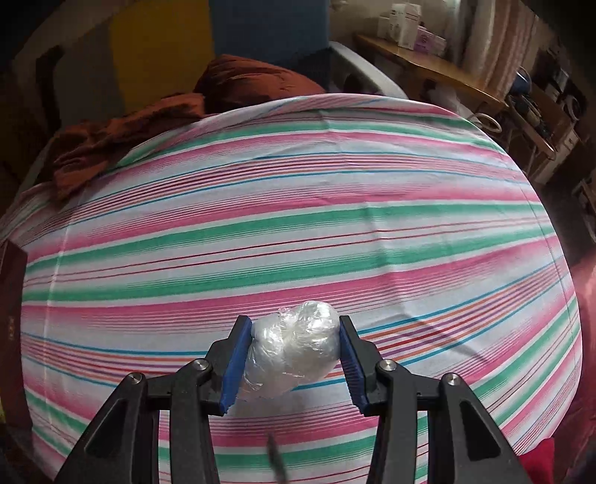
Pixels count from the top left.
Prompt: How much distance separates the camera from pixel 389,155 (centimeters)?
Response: Looks like 22.9 cm.

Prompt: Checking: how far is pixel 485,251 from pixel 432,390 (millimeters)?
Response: Best guess: 199 mm.

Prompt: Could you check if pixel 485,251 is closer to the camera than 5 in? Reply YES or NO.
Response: NO

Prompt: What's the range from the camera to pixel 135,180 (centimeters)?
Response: Pixel 135,180 sits about 21.8 cm away.

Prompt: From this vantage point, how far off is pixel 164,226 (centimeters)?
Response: It's roughly 19.0 cm from the lens.

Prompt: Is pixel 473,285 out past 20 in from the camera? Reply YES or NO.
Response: NO

